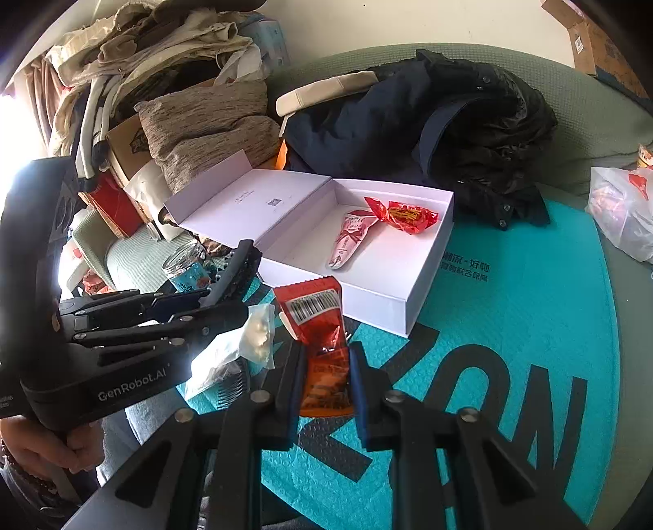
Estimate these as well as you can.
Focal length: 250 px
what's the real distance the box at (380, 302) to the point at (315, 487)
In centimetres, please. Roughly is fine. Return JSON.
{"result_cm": 19}
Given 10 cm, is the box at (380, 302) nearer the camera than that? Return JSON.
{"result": false}
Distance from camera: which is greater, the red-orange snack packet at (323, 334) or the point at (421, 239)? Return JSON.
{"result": "point at (421, 239)"}
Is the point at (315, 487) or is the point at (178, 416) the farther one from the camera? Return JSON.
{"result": "point at (315, 487)"}
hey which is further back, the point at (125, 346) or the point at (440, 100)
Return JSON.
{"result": "point at (440, 100)"}
